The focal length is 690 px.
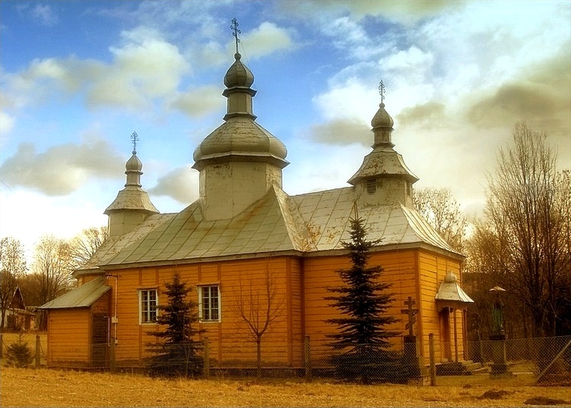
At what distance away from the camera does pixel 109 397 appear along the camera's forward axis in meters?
14.0

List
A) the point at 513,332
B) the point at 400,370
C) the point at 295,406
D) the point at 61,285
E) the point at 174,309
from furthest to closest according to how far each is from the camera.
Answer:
the point at 61,285 → the point at 513,332 → the point at 174,309 → the point at 400,370 → the point at 295,406

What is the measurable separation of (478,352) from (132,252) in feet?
49.9

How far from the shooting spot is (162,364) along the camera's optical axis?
21848 mm

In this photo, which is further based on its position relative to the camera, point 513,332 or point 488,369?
point 513,332

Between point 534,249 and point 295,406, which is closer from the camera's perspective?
point 295,406

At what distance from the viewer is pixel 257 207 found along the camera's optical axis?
27454mm

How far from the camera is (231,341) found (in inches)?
971

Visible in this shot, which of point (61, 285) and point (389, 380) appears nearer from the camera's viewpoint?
point (389, 380)

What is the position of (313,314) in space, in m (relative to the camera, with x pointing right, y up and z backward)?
(0.99, -3.91, -24.47)

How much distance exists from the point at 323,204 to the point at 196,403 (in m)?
14.8

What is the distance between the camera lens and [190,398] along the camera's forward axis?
46.3 feet

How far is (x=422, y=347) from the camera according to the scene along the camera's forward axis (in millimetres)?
22558

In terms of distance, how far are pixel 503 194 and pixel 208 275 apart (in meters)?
11.2

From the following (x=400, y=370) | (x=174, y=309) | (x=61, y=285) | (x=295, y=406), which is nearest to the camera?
(x=295, y=406)

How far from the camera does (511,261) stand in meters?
27.0

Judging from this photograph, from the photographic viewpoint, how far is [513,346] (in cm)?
3068

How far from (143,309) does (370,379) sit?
35.8 ft

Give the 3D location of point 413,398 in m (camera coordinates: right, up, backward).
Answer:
(2.79, -4.23, -14.98)

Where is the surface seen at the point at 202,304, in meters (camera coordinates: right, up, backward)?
(-3.07, -3.71, -25.52)

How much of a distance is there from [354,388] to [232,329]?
26.4 ft

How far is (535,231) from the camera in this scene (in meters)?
23.3

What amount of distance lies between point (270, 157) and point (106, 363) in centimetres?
1032
